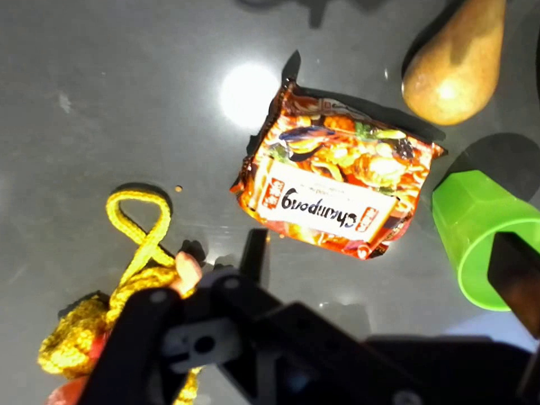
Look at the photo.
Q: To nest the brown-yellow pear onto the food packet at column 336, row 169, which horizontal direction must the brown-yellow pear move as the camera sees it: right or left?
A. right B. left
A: B. left
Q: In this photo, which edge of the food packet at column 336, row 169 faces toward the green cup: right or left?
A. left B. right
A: B. right
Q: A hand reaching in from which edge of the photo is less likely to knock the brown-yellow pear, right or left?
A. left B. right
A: A. left
